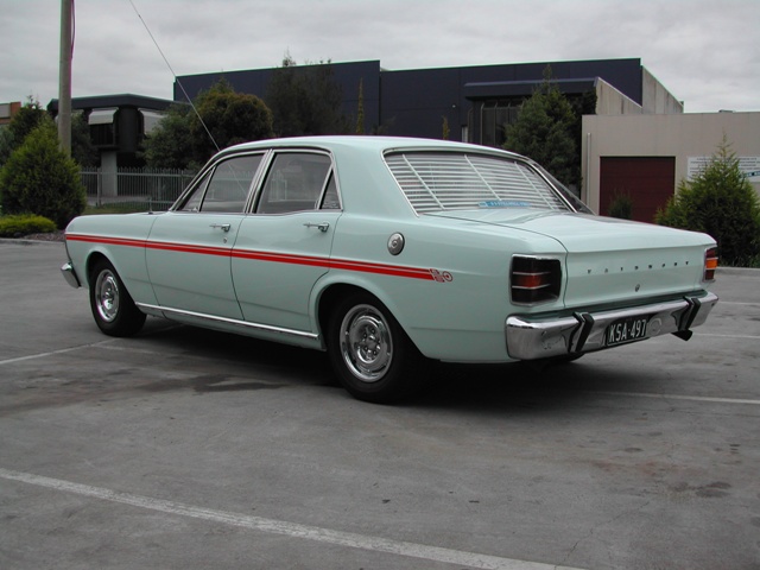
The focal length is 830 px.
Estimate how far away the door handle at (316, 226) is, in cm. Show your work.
Edges: (304, 225), (329, 226)
True span: about 12.8 cm
Span in the image = sqrt((329 - 304)^2 + (226 - 225)^2) = 25 px
Depth = focal length * true span / span in the image = 830 * 12.8 / 25 = 425.0 cm
